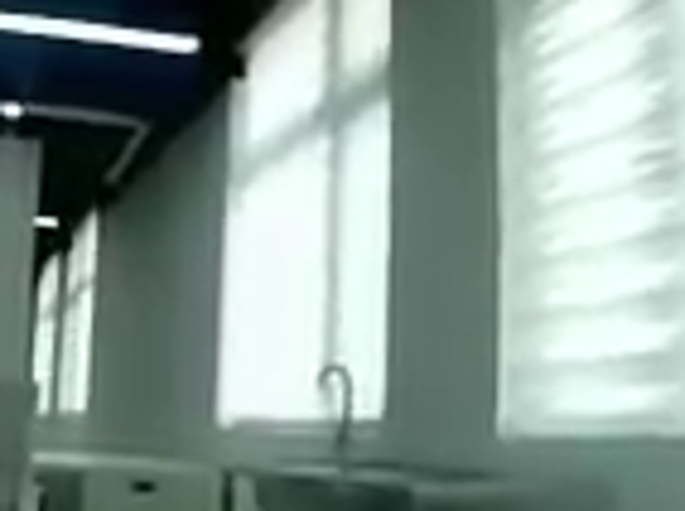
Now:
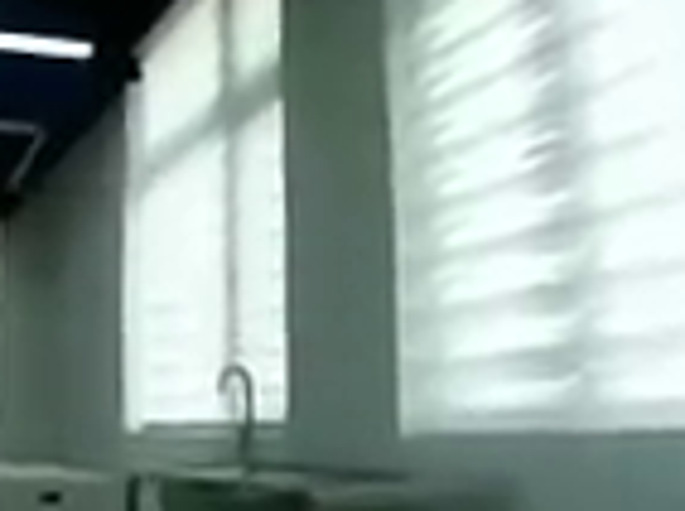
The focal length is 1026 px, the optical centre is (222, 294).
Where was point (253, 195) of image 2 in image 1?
[356, 195]
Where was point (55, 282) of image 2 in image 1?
[152, 274]
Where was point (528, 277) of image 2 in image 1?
[633, 283]
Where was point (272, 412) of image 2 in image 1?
[370, 410]
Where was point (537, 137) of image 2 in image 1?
[645, 145]
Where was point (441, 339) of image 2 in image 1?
[543, 342]
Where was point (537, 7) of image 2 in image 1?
[648, 16]
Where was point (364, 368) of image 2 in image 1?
[464, 369]
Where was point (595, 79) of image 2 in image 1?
out of view
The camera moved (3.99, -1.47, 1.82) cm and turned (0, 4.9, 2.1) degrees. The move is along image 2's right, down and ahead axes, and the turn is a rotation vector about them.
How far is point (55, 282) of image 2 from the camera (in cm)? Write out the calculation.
Match in image 1: (152, 274)
Lens distortion: small
Without the rotation = (152, 274) rotated by (0, -4.9, -2.1) degrees = (62, 278)
Shift in x = 62 - 55 = 7 px, too small to triangulate
Depth ~ 557.9 cm
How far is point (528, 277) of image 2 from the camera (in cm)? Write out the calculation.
Match in image 1: (633, 283)
Lens distortion: too large to triangulate
Depth ~ 207.1 cm
